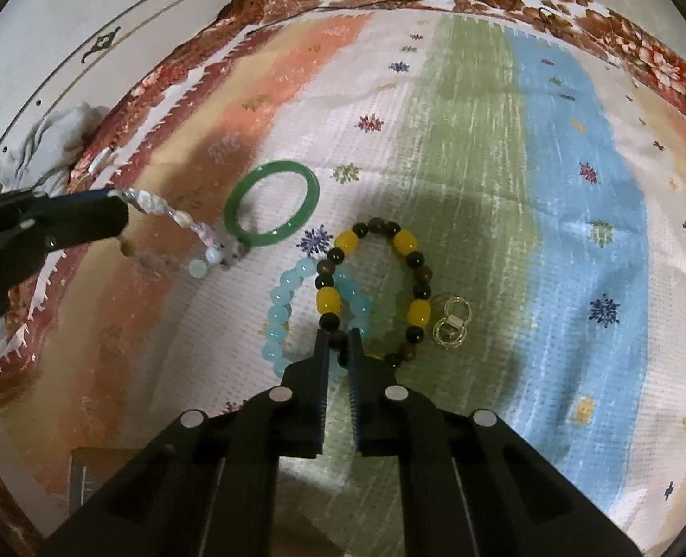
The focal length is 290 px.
For the surface at (236,173) and the surface at (336,292), which is farther from the camera?
=> The surface at (236,173).
For the surface at (304,447) and the surface at (285,73), which is farther from the camera?
=> The surface at (285,73).
For the surface at (363,210) and the surface at (329,103), which is farther from the camera?
=> The surface at (329,103).
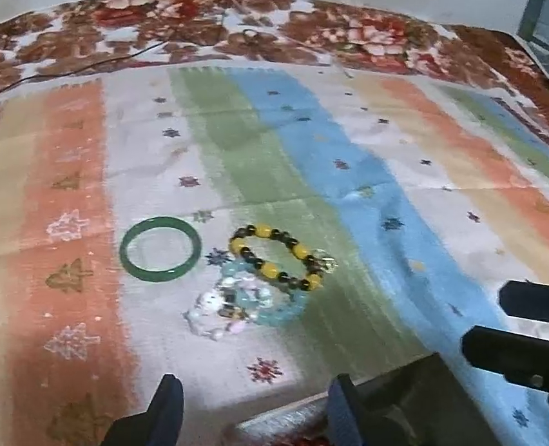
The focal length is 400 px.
For the surface at (125,58) and the surface at (524,9), which is farther from the camera?
=> The surface at (524,9).
For the surface at (482,108) and the surface at (535,295), which is farther from the camera?
=> The surface at (482,108).
For the surface at (403,377) and the surface at (441,201), which is farther from the camera?
=> The surface at (441,201).
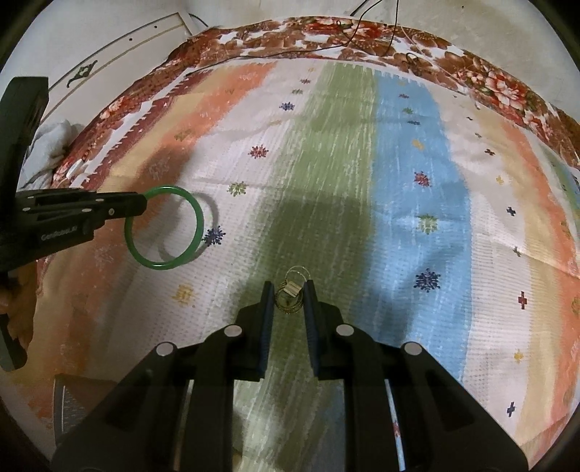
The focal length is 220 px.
For the surface at (441,302) and the surface at (230,168), which is farther from the camera?
=> The surface at (230,168).
For the surface at (373,353) and the surface at (263,163), which is farther from the camera?
=> The surface at (263,163).
For the surface at (141,187) and the surface at (223,115), which is farther from the camera?
=> The surface at (223,115).
